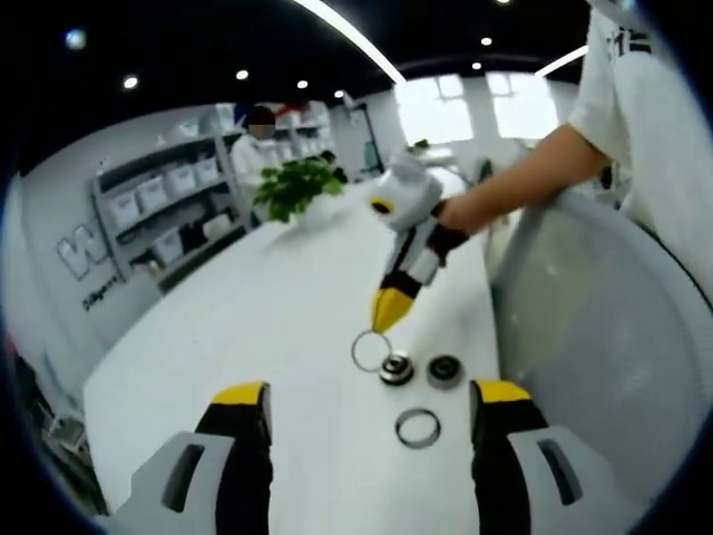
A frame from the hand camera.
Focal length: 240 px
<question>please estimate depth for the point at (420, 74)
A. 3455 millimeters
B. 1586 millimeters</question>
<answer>A.</answer>
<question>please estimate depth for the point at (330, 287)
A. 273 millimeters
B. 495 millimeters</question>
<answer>B.</answer>
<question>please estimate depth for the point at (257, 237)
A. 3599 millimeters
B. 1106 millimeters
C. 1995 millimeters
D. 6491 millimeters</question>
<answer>B.</answer>
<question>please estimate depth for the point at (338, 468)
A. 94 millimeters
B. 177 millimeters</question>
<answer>B.</answer>
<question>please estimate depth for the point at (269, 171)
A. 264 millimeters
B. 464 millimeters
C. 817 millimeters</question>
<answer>C.</answer>
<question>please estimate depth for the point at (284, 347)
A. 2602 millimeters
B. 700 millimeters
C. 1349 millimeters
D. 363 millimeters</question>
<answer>D.</answer>
